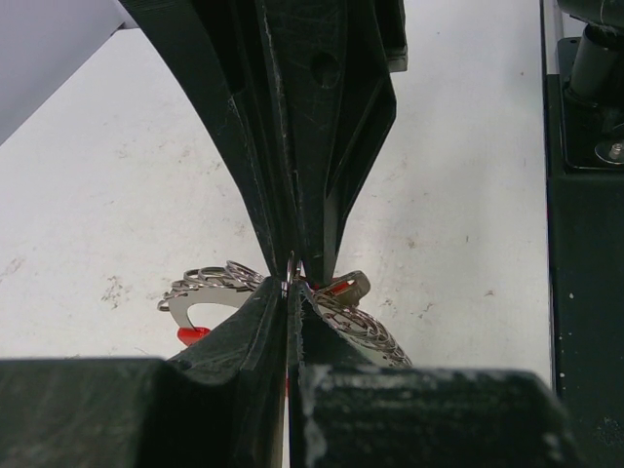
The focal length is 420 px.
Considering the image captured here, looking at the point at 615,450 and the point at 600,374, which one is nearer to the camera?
the point at 615,450

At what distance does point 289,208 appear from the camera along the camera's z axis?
0.146 m

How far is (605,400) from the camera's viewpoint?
24.6 centimetres

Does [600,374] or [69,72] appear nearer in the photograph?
[600,374]

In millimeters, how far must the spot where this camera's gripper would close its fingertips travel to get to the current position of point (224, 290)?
34

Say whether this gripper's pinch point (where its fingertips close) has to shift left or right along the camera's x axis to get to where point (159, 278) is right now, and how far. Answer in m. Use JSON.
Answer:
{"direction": "left", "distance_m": 0.128}

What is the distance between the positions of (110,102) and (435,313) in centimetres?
54.8

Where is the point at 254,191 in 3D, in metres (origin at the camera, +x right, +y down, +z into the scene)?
(-0.019, -0.014, 0.144)

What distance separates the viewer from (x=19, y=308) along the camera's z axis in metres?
0.390

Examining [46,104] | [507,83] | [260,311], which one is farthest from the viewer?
[46,104]

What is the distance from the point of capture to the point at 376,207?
375 millimetres

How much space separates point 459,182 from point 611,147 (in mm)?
122

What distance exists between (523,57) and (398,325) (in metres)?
0.349

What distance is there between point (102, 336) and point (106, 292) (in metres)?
0.047

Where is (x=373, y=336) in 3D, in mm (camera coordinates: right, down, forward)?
(25, 42, 171)

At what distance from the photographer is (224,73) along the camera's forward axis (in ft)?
0.401

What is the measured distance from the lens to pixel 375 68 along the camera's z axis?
13.8 centimetres

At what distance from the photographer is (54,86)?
2.268ft

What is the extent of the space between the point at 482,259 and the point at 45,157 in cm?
55.1

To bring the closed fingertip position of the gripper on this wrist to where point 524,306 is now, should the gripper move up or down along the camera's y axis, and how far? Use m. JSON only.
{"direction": "down", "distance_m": 0.031}

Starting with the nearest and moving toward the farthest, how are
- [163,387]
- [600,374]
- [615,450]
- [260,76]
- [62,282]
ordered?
[163,387] < [260,76] < [615,450] < [600,374] < [62,282]

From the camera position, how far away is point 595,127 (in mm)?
368

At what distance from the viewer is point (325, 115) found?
12.3cm

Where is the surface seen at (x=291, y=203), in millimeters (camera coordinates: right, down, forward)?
(-7, -10, 144)

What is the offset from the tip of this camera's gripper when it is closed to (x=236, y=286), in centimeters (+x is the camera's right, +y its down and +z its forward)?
(-2.1, 0.2, 1.9)

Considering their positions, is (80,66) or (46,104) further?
(80,66)

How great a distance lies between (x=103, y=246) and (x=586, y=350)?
41.6 centimetres
